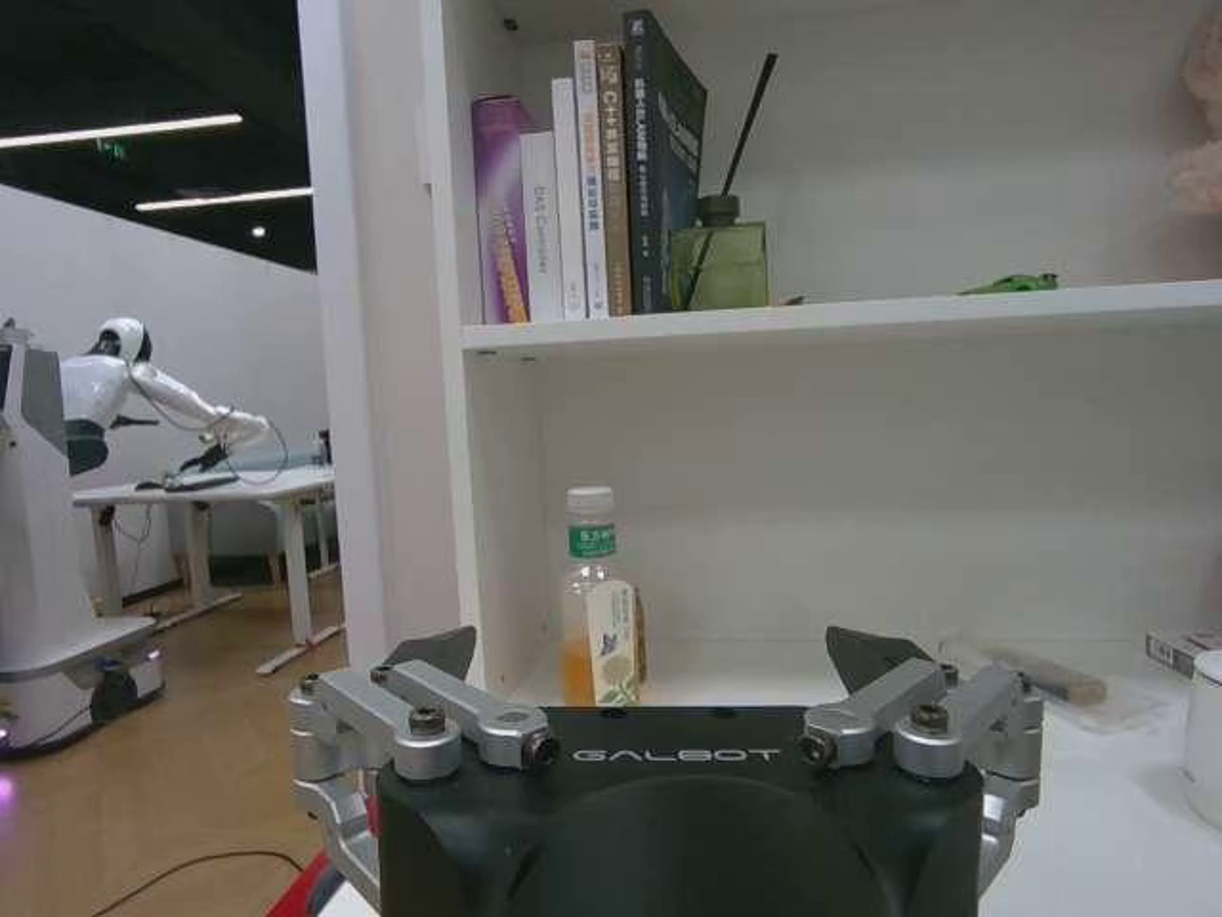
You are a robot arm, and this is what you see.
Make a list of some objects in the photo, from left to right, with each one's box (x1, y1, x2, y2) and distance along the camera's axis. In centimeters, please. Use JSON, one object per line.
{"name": "white desk", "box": [74, 466, 344, 674], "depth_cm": 308.6}
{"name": "purple book", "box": [472, 96, 533, 323], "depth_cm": 65.8}
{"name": "white book", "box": [519, 132, 563, 323], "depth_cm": 65.9}
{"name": "white book", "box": [552, 78, 588, 321], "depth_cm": 64.8}
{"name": "plastic juice bottle", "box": [561, 487, 643, 707], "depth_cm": 63.7}
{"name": "white book", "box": [575, 40, 609, 319], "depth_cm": 63.3}
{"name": "brown book", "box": [596, 42, 634, 317], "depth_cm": 63.1}
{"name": "black book", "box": [624, 11, 706, 313], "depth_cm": 67.5}
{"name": "green glass diffuser bottle", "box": [670, 195, 769, 309], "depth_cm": 69.7}
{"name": "clear plastic package", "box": [939, 634, 1167, 734], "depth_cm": 63.1}
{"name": "green toy", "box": [960, 273, 1060, 296], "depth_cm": 62.5}
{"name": "small box", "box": [1146, 632, 1222, 678], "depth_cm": 70.9}

